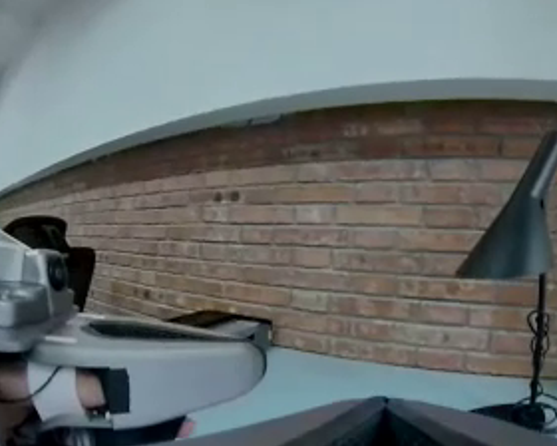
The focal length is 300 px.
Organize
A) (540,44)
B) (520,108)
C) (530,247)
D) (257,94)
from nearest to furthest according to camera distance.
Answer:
(530,247), (540,44), (520,108), (257,94)

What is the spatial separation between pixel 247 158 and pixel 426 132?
0.544 meters

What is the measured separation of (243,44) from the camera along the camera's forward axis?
0.850m

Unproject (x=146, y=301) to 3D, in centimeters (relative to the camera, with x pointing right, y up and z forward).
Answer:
(-54.3, -29.9, 123.2)

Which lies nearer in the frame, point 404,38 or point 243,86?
point 404,38

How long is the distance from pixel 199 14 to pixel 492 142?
40.43 inches

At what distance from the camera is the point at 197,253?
42.00 inches

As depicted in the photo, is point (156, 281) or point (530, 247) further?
point (156, 281)

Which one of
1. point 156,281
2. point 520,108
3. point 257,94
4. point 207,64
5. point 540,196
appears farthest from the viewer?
point 156,281

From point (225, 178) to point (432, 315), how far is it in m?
0.754

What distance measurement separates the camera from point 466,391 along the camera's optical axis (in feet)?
1.584

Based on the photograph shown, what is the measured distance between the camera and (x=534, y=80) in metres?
0.427

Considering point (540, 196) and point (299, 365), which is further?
point (299, 365)

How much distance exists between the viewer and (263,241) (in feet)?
2.997

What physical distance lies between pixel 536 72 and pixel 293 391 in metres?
0.836

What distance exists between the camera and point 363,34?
645 mm

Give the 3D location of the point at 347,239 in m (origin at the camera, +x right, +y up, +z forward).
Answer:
(0.174, -0.043, 0.766)

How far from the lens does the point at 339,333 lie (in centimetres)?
75.7

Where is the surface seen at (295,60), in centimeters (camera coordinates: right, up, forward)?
(2.2, 40.9, 74.1)

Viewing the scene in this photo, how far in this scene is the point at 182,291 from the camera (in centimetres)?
110.5

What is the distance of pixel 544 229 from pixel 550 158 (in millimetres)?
135

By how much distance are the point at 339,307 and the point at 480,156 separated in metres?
0.529

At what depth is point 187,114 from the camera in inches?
37.05
